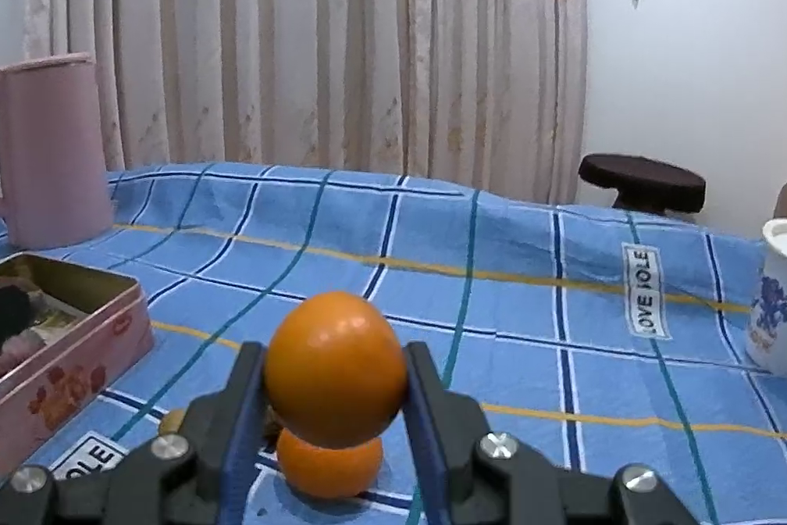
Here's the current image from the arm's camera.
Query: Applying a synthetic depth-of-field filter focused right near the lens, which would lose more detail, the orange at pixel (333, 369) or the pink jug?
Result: the pink jug
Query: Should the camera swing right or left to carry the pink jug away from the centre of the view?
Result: right
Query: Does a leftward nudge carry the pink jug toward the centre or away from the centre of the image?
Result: away from the centre
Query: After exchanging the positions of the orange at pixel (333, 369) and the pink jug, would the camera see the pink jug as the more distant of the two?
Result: no
